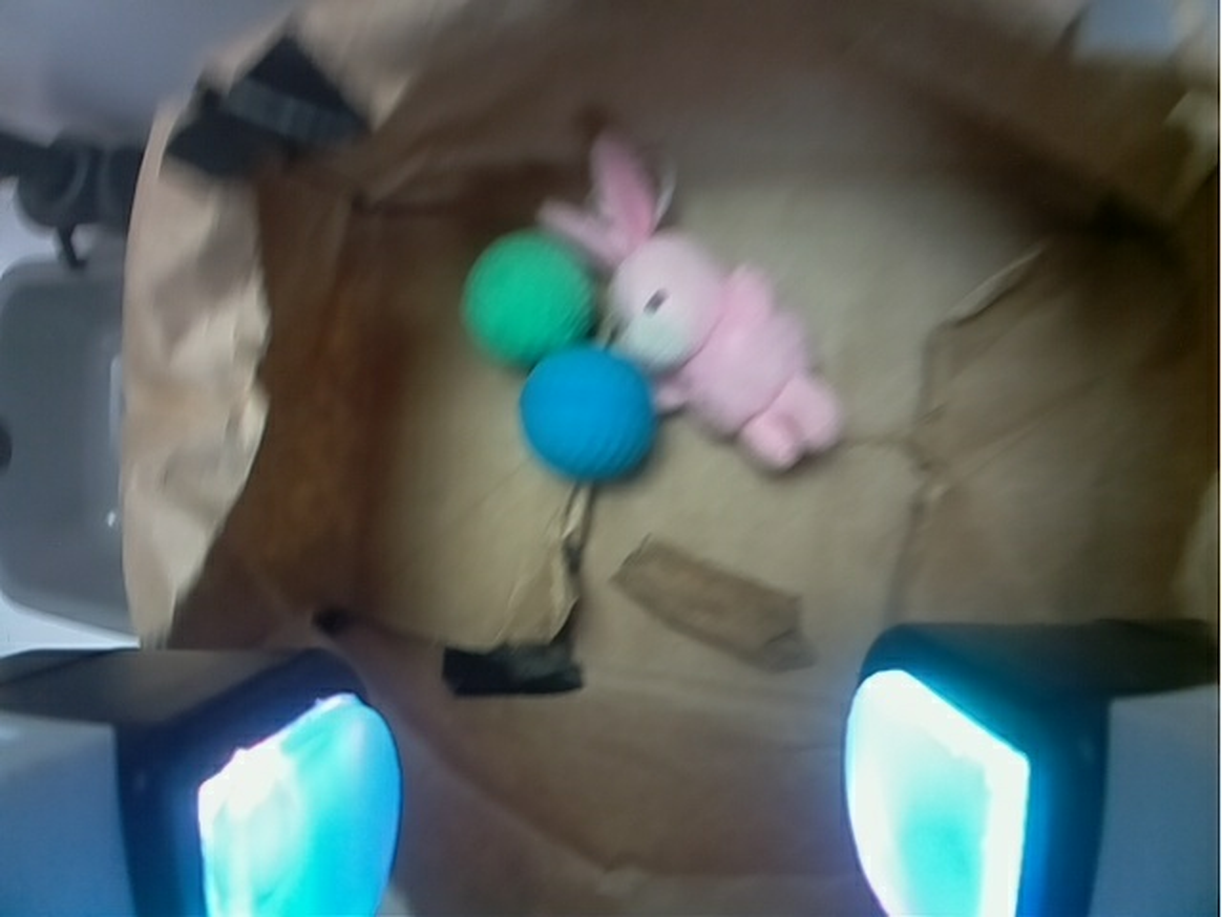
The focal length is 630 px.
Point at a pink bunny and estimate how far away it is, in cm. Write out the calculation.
Location: (707, 329)
Endpoints: (595, 192), (801, 458)
Size in pixels = √((801 - 595)² + (458 - 192)²) = 336 px
True size ≈ 9.8 cm
Distance from the camera = focal length × true size / size in pixels = 630 × 9.8 / 336 = 18.4 cm
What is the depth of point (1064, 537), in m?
0.179
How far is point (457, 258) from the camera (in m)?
0.219
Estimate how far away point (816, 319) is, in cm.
19.5
